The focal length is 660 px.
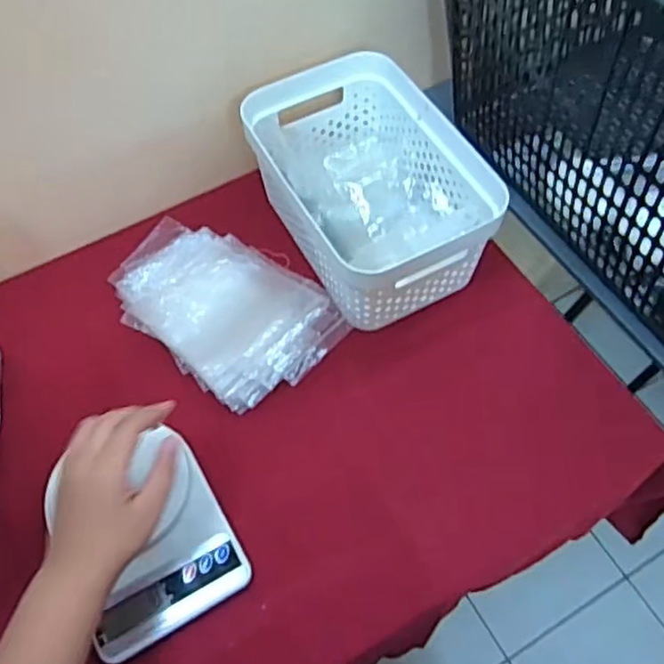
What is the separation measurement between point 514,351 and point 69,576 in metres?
0.446

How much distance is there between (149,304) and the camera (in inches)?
25.18

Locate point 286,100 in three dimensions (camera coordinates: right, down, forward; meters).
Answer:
(-0.047, -0.240, 0.682)

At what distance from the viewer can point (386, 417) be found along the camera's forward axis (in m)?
0.600

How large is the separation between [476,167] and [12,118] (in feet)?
1.549

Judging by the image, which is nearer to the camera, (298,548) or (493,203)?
(298,548)

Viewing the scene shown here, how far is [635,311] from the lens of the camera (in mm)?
626

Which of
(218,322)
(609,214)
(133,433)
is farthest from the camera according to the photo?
(218,322)

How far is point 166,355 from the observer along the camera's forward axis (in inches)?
25.30

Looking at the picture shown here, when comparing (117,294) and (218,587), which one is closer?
(218,587)

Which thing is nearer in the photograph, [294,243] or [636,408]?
[636,408]

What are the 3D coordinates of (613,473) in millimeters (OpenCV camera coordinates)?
(268, 134, 626)

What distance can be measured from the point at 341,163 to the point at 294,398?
0.255 metres

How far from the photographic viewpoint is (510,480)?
62.3 centimetres

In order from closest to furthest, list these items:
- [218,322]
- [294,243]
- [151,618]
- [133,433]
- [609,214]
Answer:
1. [133,433]
2. [151,618]
3. [609,214]
4. [218,322]
5. [294,243]

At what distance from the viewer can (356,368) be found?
0.613 metres

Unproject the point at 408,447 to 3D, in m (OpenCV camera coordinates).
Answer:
(0.069, 0.105, 0.598)

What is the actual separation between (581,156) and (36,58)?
0.535m

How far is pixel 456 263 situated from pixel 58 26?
459 millimetres

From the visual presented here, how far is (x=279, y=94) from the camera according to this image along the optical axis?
2.217 ft

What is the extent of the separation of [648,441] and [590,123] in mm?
293

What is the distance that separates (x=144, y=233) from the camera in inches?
28.68

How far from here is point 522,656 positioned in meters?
1.241
